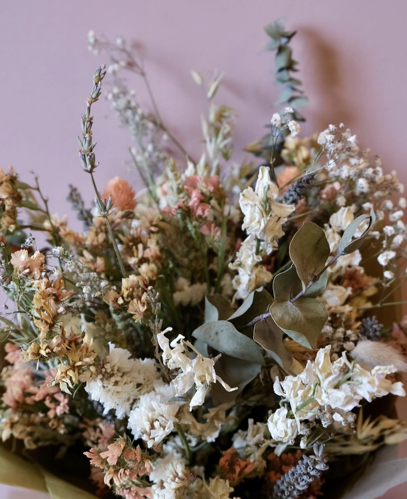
Input: Estimate the true distance between the green stem located at column 110, row 231 and the eucalyptus stem located at column 297, row 296. Report lengths in meters. Digits only.
Output: 0.132
Input: Is the distance from the camera to point column 193, row 221 greater than the distance to the green stem located at column 110, row 231?
Output: yes
Input: Taking depth into account, what's the distance between point column 193, row 221 and point column 296, row 332 (meters)? Digits only.
Output: 0.143
Input: Find the distance between point column 257, row 233 and the eucalyptus leaf located at column 229, row 341. Report lengths in meters. Digits only.
Output: 0.079
Input: In this picture, how far from the camera is the fluffy white flower cluster located at column 327, row 393 (meters)? Digits only.
Output: 0.395
Input: what depth is the eucalyptus stem located at column 297, row 296 at
Report lengths in meters. Digits only.
Output: 0.405
Input: Based on this photo, what's the distance between point column 404, row 339 and the fluffy white flower cluster located at column 327, row 393 (meters)? Digits only.
Output: 0.158
